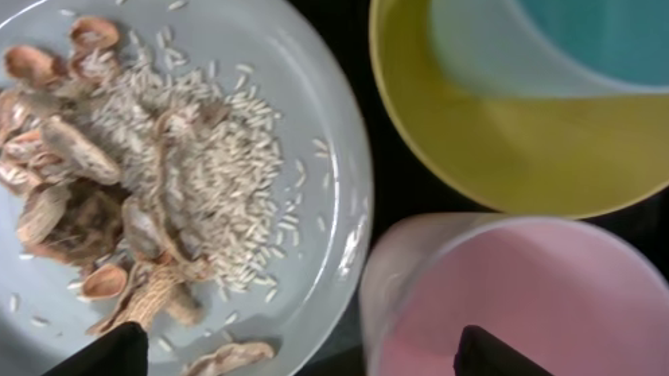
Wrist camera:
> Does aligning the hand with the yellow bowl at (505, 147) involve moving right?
Yes.
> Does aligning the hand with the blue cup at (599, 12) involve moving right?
Yes.
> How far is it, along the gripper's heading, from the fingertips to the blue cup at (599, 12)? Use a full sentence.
For the fingertips to be even with the blue cup at (599, 12), the arm must advance 3.9 inches.
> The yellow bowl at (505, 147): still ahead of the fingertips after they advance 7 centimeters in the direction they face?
Yes.
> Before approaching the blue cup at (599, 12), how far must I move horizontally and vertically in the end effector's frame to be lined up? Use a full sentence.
It's 4.3 inches right and 2.5 inches up in the gripper's frame.
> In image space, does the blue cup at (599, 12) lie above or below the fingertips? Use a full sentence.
In the image, the blue cup at (599, 12) is above the fingertips.
